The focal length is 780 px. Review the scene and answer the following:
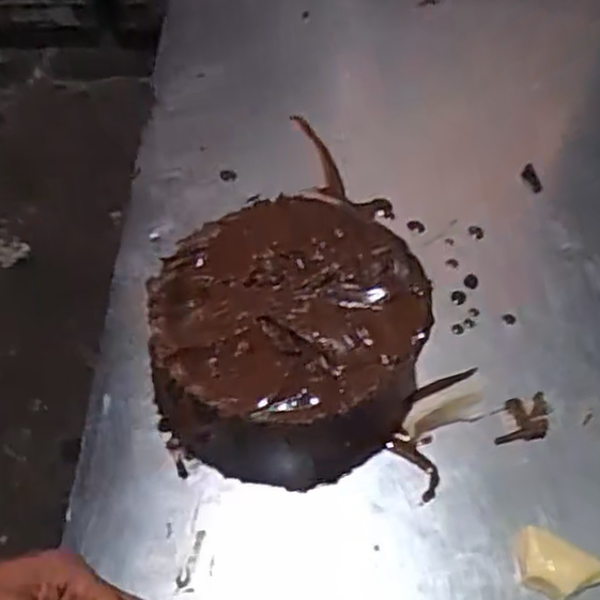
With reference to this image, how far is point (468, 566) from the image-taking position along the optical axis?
0.482 metres

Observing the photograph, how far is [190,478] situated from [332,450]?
0.325 ft

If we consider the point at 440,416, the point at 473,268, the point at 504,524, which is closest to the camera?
the point at 504,524

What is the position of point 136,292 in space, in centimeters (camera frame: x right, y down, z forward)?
(-12.7, -0.5, 59.8)

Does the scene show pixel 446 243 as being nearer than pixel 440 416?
No

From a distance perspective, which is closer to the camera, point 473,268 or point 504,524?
point 504,524

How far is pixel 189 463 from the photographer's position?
1.693 feet

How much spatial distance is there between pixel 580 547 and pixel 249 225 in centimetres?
30.5

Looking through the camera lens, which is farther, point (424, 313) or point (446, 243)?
point (446, 243)

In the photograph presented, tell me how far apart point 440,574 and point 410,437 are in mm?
96

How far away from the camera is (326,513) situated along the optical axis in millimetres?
499

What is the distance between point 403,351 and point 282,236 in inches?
4.56

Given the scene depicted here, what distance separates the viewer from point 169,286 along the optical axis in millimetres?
538

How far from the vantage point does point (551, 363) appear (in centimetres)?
57.6

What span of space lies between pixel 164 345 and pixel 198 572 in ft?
0.483

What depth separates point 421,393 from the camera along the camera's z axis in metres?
0.553

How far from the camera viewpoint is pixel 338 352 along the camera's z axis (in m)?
0.489

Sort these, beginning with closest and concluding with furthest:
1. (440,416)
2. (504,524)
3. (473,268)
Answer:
(504,524)
(440,416)
(473,268)

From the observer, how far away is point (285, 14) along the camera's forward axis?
75.6 cm

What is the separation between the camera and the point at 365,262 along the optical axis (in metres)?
0.527

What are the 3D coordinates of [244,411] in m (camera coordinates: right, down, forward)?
(-0.034, 0.068, 0.472)

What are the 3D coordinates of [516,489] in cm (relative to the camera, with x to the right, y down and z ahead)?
(14.2, 12.5, 51.2)

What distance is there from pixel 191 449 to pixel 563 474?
249mm
